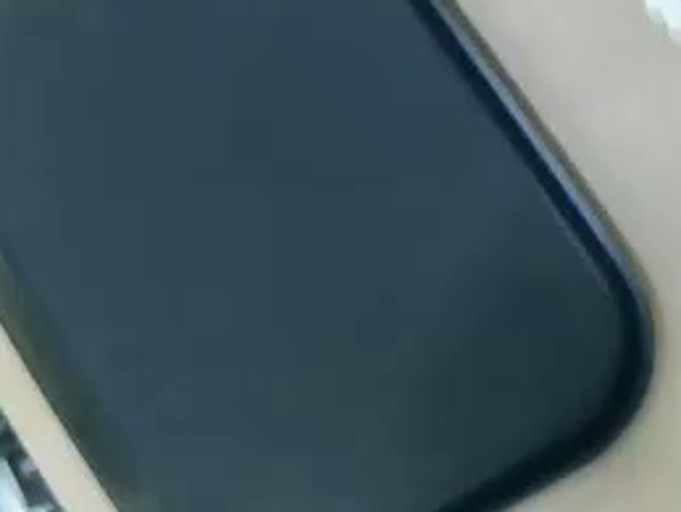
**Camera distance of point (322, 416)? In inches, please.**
15.7

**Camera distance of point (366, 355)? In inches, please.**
15.2

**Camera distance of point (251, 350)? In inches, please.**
16.1

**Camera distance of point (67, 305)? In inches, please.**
17.6

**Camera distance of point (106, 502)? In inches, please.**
17.9

